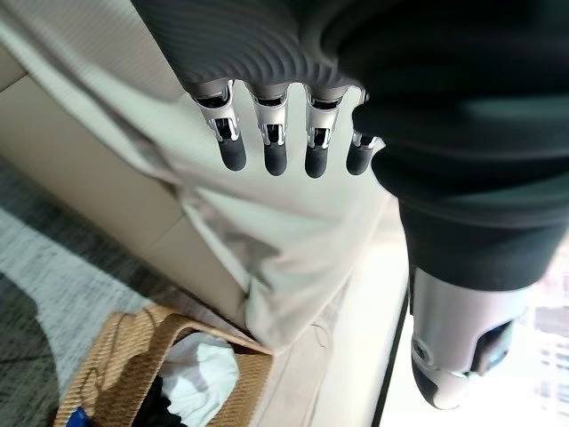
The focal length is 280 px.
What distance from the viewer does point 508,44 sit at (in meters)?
0.044

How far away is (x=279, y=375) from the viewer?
35.15 inches

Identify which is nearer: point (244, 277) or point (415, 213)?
point (415, 213)

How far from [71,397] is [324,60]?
0.557m

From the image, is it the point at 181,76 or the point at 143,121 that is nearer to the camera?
the point at 181,76

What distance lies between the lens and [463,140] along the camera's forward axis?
0.051 metres

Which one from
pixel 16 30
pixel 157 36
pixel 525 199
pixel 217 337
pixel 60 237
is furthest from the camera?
pixel 217 337

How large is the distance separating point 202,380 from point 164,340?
4.84 inches

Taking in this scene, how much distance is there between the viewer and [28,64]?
0.253m

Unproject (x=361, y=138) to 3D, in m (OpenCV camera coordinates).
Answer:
(0.038, -0.050, 0.152)

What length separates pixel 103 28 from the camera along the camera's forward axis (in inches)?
9.38

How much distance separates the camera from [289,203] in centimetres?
34.5

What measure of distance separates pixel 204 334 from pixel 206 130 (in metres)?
0.344

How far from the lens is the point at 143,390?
36.1cm

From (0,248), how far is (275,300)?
0.375m

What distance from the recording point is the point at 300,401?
1.003 m

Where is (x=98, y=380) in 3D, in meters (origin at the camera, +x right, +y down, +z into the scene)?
(-0.283, 0.221, 0.410)

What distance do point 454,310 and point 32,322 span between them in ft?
1.683

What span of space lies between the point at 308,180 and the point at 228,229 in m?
0.143

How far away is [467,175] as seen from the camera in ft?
0.186

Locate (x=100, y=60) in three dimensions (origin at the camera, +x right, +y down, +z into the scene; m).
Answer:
(-0.174, -0.155, 0.256)

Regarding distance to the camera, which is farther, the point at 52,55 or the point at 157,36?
the point at 52,55

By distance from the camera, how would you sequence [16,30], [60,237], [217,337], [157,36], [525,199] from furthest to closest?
[217,337] → [60,237] → [16,30] → [157,36] → [525,199]
